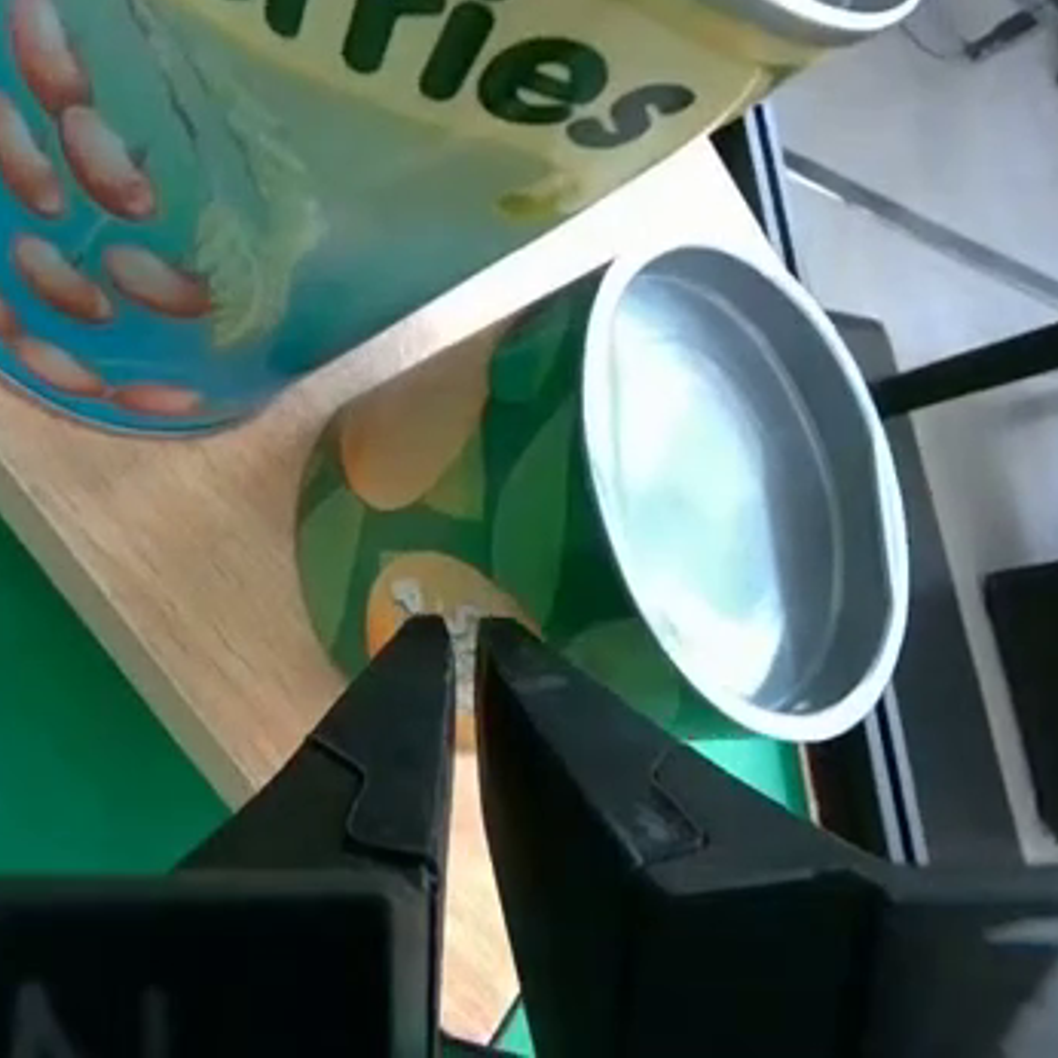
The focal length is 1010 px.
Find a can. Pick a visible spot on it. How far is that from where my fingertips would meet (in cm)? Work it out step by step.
Where the fingertips would meet: at (484, 675), depth ~ 10.9 cm
Can: at (655, 451), depth ~ 11.9 cm
Forward = object depth - fingertip depth = 11.9 - 10.9 = 1.0 cm
Right of the fingertips ~ 2.1 cm
Down from the fingertips ~ -2.5 cm
Total distance = sqrt(forward**2 + right**2 + down**2) = sqrt(1.0**2 + 2.1**2 + (-2.5)**2) = 3.4 cm
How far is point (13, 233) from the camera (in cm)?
10.0
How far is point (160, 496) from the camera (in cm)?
13.6
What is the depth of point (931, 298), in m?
2.452
